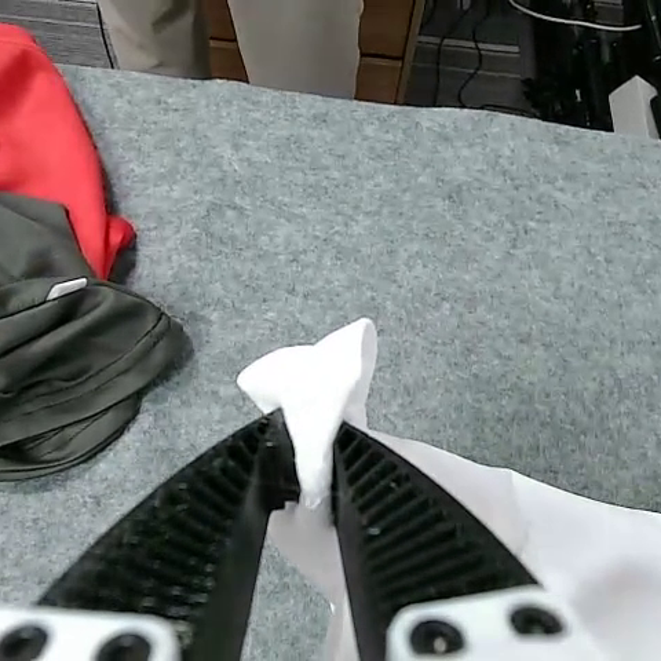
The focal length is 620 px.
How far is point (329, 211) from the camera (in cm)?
38.5
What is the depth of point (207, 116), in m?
0.41
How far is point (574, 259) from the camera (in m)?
0.38
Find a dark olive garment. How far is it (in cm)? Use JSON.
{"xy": [33, 357], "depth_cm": 28.5}
